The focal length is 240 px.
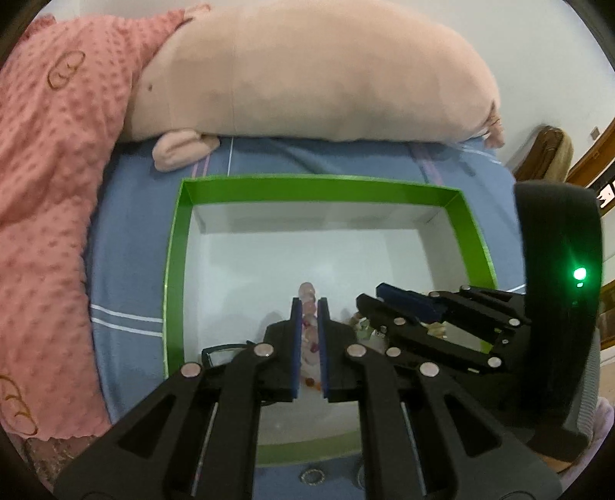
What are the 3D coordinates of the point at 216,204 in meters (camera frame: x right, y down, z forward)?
(-0.081, -0.036, 0.197)

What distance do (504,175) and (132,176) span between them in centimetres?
71.4

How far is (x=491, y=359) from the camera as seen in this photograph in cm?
7.4

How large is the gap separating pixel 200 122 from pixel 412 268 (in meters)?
0.30

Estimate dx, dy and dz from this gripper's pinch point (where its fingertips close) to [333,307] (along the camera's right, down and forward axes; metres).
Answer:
(0.025, 0.023, 0.085)

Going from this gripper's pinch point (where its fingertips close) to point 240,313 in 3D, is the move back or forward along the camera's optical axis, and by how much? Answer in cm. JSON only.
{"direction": "forward", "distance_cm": 6.9}

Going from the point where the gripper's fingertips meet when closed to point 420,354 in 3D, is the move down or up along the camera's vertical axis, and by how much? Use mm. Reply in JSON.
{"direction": "down", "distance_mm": 20}

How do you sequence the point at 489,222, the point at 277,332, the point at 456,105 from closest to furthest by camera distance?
the point at 277,332
the point at 456,105
the point at 489,222

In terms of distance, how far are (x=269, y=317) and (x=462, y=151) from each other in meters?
0.48

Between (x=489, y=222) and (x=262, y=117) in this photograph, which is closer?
(x=262, y=117)

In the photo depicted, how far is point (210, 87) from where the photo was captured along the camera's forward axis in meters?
0.21

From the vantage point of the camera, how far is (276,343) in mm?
88

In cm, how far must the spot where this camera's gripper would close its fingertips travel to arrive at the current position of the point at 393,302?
7.1

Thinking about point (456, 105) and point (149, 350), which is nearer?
point (149, 350)

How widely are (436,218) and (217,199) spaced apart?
0.25 m

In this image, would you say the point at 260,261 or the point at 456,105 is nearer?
the point at 260,261

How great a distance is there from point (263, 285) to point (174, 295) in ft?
0.29

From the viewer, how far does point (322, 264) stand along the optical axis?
0.763 feet

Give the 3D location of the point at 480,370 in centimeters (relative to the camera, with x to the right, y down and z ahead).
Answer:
(7.8, 5.7, 7.4)

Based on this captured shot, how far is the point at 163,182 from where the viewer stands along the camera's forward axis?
0.24 metres

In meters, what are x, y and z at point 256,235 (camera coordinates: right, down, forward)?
(-0.050, -0.010, 0.234)

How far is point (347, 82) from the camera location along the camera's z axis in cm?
21.8

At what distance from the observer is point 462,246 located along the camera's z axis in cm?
21.9

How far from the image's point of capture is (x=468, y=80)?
0.743 feet

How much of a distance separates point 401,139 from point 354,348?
1.082 feet

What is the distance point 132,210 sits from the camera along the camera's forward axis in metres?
0.22

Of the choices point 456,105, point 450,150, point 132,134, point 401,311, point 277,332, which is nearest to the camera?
point 277,332
